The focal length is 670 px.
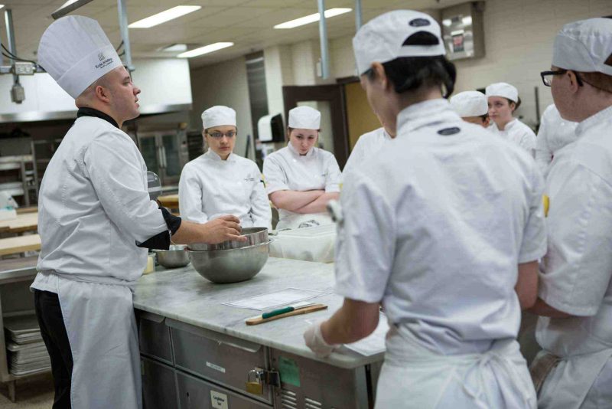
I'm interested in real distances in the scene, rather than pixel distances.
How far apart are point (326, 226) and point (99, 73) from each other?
1.21m

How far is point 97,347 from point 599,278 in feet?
5.20

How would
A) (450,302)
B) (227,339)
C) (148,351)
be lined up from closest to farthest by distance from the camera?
(450,302) → (227,339) → (148,351)

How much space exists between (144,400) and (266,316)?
0.97 m

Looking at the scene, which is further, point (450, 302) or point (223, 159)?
point (223, 159)

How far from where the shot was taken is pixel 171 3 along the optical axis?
657 cm

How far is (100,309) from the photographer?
225 centimetres

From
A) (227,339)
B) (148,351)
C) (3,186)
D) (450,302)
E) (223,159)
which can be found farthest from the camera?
(3,186)

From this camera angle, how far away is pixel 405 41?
123 cm

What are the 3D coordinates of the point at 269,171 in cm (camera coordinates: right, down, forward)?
(-24, -22, 439)

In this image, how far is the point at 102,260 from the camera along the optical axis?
7.29 feet

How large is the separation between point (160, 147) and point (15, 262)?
6393mm

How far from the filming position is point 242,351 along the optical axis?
1.95 m

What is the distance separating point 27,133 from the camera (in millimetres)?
9500

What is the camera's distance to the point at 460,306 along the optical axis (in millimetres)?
1239

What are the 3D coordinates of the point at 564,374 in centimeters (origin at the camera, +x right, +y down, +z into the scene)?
(62, 40, 159)

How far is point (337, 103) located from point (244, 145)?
1954 mm

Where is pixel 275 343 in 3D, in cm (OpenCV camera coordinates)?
(-8, 36, 173)

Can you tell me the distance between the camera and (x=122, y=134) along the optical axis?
2.20 meters

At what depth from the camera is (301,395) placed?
178 centimetres

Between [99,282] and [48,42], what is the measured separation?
2.82 ft

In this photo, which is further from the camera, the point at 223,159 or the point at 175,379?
the point at 223,159

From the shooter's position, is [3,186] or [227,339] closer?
[227,339]
